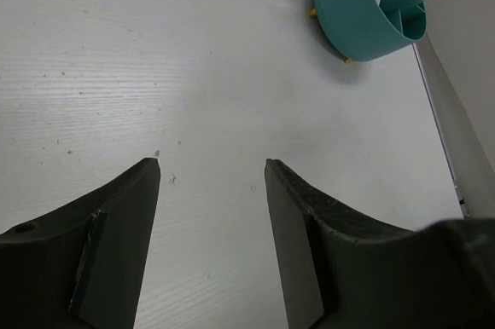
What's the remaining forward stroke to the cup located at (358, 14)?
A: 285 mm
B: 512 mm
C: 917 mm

A

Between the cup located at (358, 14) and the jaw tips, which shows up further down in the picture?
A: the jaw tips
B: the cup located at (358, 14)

A

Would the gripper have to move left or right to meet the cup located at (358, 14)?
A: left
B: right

B

